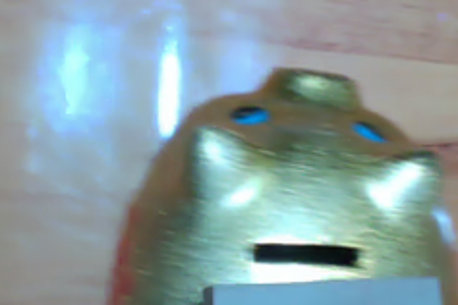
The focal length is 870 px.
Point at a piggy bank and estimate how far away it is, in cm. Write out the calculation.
Location: (288, 194)
Opposite edges: (114, 272), (442, 174)
Size in pixels = √((442 − 114)² + (272 − 174)²) = 342 px
Real size ≈ 12.1 cm
Distance from the camera = focal length × real size / size in pixels = 870 × 12.1 / 342 = 30.8 cm
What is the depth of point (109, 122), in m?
0.404
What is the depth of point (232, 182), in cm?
29.2
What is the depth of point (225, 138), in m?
0.295
